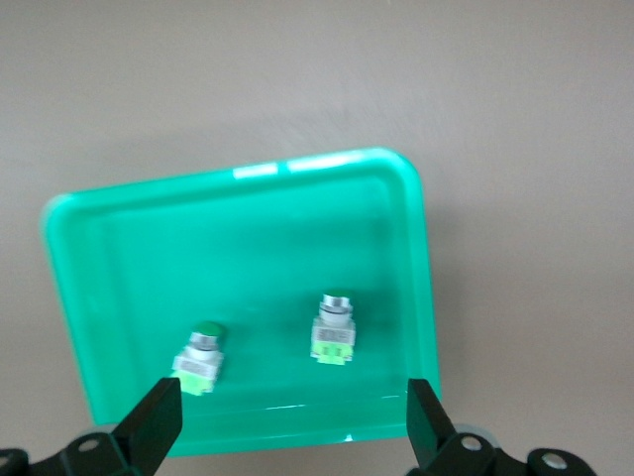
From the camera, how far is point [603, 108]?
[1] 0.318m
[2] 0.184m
[1] 0.318m

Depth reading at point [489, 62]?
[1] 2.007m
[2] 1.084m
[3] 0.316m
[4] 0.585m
[3] 0.316m

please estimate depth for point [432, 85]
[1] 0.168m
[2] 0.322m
[2] 0.322m

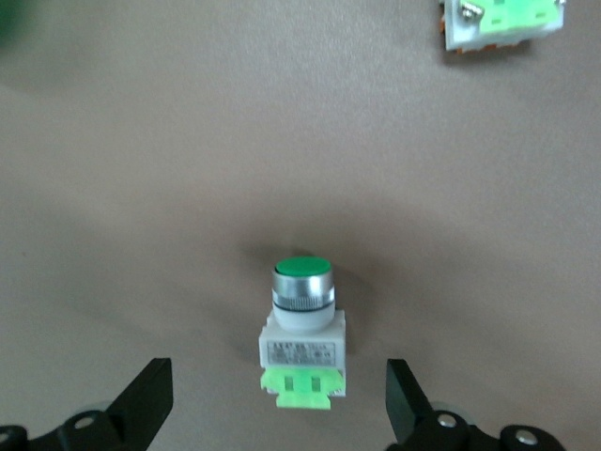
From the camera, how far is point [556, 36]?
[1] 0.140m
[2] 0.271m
[1] 0.140m

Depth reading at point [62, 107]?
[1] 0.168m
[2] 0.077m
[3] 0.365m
[1] 0.168m

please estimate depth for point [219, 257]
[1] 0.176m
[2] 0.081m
[1] 0.176m

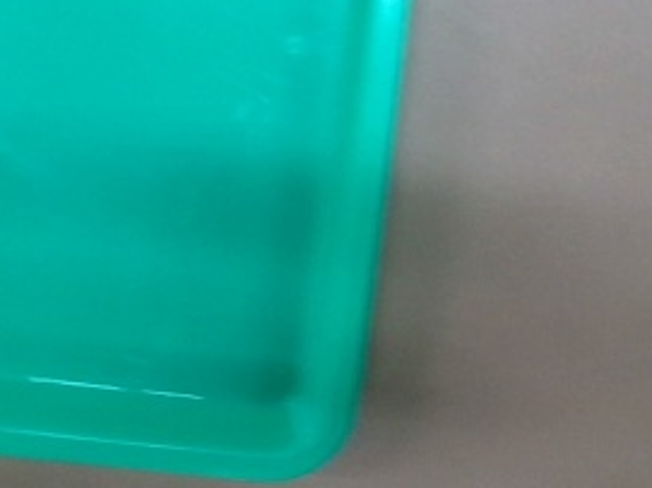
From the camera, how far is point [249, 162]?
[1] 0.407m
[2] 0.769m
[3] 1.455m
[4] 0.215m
[1] 0.407m

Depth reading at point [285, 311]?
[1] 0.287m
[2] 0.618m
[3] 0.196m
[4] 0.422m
[4] 0.422m

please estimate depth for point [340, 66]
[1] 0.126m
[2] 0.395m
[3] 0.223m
[2] 0.395m

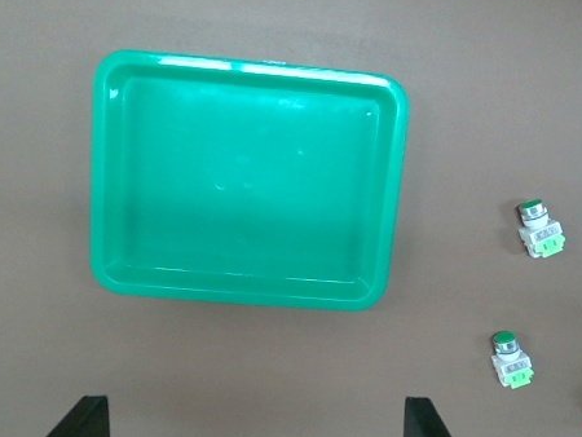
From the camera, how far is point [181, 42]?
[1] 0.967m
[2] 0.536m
[2] 0.536m

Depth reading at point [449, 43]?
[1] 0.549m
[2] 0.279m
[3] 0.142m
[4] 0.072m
[1] 0.549m

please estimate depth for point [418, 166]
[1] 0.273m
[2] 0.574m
[2] 0.574m

